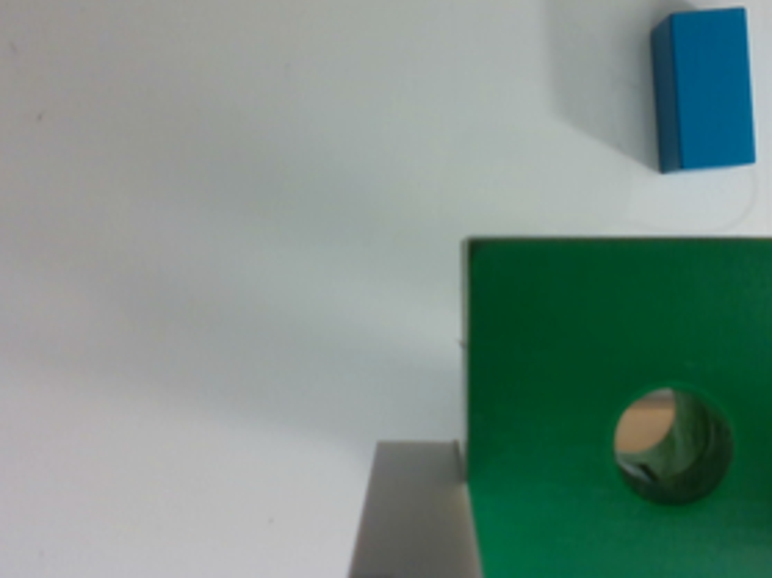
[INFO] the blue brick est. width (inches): 1.4
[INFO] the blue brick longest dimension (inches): 2.3
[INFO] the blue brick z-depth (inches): 12.8
